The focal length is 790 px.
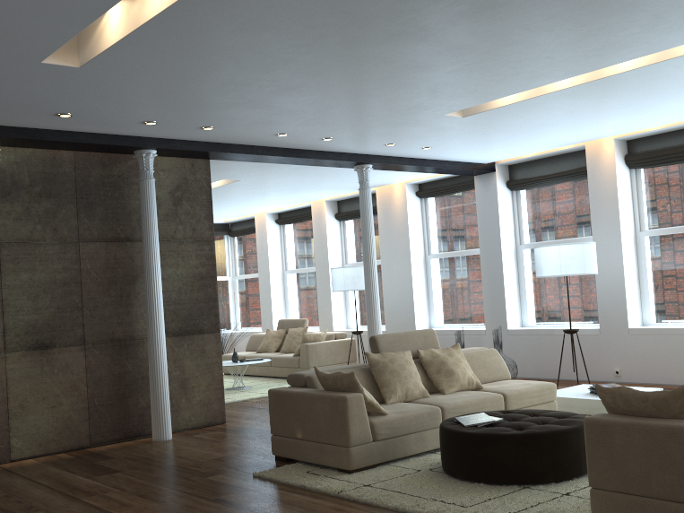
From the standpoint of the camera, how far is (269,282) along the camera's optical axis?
15.5 metres

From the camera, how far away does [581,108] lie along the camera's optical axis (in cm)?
796

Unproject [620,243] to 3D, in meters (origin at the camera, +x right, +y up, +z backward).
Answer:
(3.41, 0.16, -9.81)

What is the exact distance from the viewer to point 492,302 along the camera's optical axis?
37.2 ft

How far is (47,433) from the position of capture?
737 centimetres

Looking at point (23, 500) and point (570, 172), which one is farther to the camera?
point (570, 172)

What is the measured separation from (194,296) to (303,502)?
12.5 ft

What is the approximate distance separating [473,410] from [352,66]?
296cm

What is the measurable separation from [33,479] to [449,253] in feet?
24.8

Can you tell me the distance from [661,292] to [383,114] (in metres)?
4.52

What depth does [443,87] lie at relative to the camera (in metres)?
6.70

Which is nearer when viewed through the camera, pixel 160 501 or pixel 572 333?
pixel 160 501

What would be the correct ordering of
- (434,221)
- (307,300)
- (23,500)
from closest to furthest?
(23,500) → (434,221) → (307,300)

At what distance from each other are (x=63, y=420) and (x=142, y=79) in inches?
138

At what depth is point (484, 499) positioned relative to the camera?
192 inches

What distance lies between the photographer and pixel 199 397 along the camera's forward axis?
843 centimetres

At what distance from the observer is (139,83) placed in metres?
5.93

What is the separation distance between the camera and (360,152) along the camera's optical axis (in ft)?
31.4

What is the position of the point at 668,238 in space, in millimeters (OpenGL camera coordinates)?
(3942, 221, -9705)

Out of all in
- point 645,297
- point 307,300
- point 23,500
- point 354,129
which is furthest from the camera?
point 307,300

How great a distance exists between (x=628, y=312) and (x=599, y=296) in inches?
16.7

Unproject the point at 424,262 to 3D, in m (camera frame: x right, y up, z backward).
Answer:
(1.32, -0.09, -12.76)

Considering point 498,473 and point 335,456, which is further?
point 335,456
